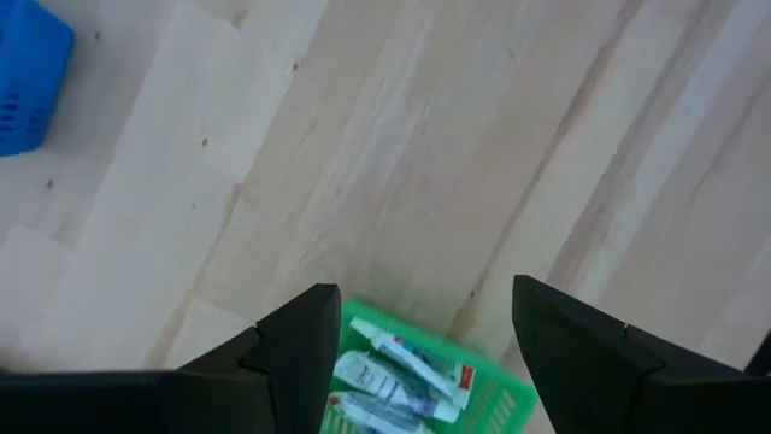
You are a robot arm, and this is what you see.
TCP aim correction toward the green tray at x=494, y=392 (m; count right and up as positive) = (0.065, -0.153)
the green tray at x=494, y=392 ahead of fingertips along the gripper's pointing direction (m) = 0.122
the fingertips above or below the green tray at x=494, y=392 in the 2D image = above
